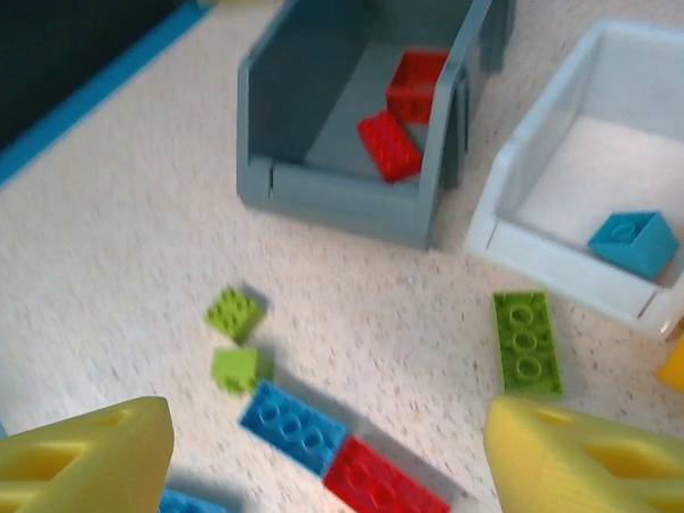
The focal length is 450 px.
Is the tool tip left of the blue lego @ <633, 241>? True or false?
true
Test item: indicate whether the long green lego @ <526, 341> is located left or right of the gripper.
right
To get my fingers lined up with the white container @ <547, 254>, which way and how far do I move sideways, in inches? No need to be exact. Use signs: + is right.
5
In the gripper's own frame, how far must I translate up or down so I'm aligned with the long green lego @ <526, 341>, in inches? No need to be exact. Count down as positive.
4
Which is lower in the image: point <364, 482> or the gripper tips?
point <364, 482>
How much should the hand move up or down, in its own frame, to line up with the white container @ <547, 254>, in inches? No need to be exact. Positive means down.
2
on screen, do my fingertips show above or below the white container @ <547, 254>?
below
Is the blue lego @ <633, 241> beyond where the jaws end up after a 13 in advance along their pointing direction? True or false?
false
